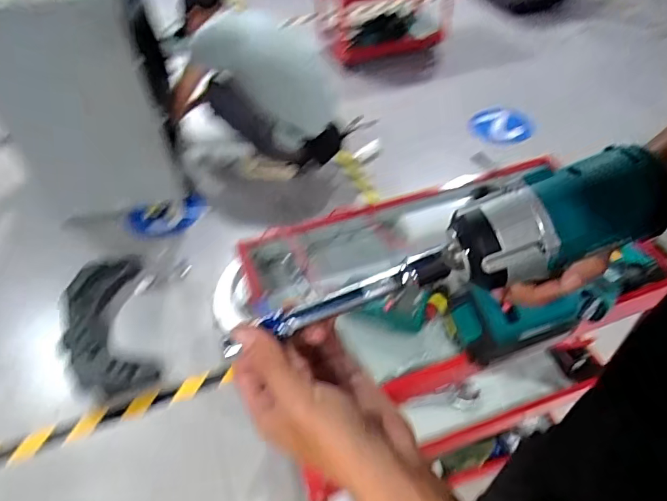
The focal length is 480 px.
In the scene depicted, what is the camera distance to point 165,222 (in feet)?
6.026

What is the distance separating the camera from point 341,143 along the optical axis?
180.9 centimetres

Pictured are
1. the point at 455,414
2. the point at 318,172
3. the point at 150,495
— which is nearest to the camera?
the point at 455,414

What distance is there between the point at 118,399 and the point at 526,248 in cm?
139.0

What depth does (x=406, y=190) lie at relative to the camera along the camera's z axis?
203.1 centimetres

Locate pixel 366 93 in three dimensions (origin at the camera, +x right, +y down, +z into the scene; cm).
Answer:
(15.0, -70.6, 217.9)

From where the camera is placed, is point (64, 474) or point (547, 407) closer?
point (547, 407)

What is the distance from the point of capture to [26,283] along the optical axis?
5.830 ft

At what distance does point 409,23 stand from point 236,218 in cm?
116.9

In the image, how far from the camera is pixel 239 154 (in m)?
2.257

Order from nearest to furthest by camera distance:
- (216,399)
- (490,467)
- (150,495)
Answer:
(490,467) → (150,495) → (216,399)

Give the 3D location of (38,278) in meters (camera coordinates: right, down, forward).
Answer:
(-1.063, 0.100, 1.782)

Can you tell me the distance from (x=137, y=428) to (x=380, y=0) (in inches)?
76.54

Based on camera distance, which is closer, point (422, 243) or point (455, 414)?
point (422, 243)

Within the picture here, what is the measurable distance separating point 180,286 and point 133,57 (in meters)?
0.754

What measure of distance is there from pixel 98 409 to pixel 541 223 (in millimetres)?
1427

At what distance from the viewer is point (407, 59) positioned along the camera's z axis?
2249 millimetres

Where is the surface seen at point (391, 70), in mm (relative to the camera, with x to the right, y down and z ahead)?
(266, -821, 2210)

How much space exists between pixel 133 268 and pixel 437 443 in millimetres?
1205

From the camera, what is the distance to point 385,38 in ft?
7.062

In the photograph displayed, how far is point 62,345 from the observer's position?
135.6 centimetres

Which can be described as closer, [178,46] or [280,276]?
[280,276]

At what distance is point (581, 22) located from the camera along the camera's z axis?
1.989 metres
